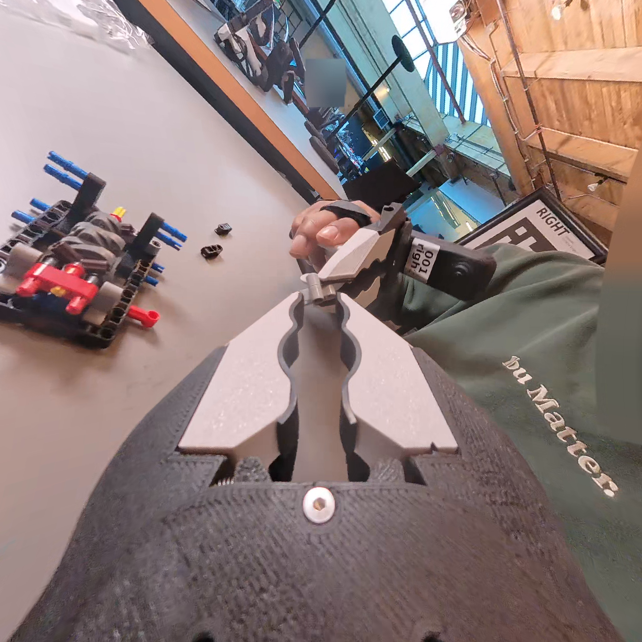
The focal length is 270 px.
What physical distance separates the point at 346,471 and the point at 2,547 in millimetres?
195

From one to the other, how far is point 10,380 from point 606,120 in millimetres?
5417

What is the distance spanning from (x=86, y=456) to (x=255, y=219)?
0.332 meters

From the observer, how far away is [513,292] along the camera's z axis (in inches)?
12.64

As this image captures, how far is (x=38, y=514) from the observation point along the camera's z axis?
0.314ft

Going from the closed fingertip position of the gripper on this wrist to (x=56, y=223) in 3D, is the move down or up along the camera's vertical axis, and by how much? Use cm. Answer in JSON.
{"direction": "up", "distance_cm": 4.0}

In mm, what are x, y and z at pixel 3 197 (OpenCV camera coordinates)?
(-173, -67, 147)

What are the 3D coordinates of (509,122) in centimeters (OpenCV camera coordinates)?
(308.6, -323.9, 440.4)

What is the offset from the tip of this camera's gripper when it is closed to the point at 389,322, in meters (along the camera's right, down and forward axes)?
(0.128, 0.018, 0.349)

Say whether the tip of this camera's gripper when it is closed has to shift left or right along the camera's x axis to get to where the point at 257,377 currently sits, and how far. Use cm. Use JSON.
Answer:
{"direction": "left", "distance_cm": 1.9}

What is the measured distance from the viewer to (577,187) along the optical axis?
14.145 ft

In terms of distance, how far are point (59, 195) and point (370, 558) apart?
24.7 cm

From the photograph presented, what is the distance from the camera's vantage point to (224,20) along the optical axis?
113.6cm

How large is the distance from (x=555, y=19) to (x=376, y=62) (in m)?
2.445

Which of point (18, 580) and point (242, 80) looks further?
point (242, 80)

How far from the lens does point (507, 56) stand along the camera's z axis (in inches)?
150.22

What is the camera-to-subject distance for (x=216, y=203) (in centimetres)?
32.1

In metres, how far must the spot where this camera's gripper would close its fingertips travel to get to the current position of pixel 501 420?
0.222

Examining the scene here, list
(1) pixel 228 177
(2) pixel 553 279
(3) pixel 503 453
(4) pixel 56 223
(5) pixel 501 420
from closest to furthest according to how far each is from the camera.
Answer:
(3) pixel 503 453 < (4) pixel 56 223 < (5) pixel 501 420 < (2) pixel 553 279 < (1) pixel 228 177

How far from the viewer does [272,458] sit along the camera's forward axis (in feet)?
0.243

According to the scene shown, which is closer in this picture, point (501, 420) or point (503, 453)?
point (503, 453)

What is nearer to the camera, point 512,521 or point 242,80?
point 512,521

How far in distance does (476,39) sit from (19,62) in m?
5.808

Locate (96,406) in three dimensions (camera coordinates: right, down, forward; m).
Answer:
(-0.105, 0.040, 0.125)

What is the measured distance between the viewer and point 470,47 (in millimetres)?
3855

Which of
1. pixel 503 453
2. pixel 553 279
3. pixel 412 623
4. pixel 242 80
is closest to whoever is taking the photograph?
pixel 412 623

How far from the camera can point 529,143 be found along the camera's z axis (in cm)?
436.3
